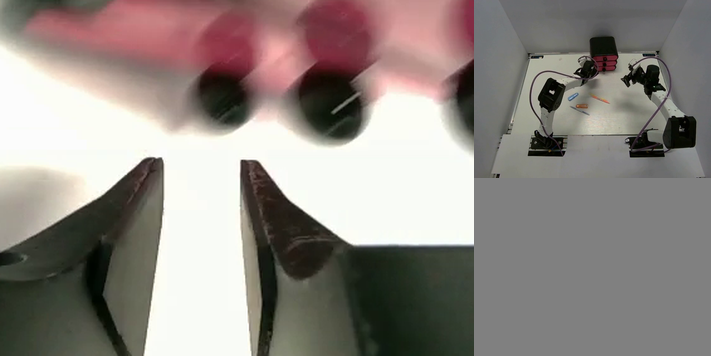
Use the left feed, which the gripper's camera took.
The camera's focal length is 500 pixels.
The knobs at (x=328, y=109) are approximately 0.9 in in width.
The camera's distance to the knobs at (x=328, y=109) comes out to 6.8 in.
